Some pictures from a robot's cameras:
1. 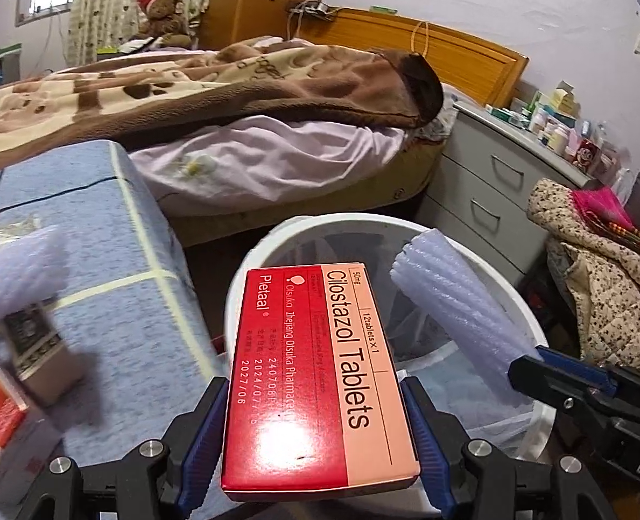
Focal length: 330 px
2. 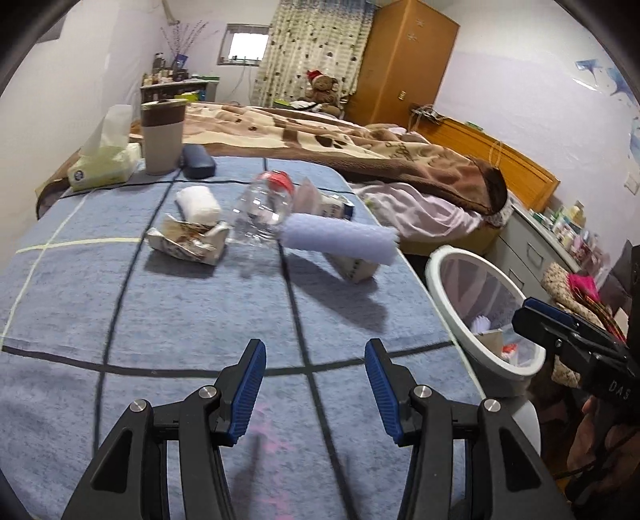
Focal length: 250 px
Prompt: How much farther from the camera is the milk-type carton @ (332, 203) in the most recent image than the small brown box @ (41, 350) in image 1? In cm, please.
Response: 16.8 centimeters

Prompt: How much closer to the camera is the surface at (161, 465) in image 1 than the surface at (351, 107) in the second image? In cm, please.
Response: 208.5 centimeters

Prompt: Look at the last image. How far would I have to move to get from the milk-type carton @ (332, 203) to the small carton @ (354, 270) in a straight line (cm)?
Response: approx. 8.7 centimeters

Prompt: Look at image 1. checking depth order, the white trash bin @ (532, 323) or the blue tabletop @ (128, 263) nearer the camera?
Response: the blue tabletop

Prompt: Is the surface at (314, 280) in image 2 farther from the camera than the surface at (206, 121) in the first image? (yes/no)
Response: no

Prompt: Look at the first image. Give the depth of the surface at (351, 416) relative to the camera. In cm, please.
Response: approx. 9.7 centimeters

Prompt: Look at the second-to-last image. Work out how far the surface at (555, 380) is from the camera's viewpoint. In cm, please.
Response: approx. 12.0 centimeters

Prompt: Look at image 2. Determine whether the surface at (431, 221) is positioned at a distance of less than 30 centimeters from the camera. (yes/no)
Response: no

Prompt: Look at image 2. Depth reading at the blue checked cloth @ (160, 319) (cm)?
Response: approx. 17.1 centimeters

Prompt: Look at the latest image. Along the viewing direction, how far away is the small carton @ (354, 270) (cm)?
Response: approx. 25.1 centimeters

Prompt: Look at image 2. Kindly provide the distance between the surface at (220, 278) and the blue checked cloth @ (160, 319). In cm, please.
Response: approx. 7.1 centimeters

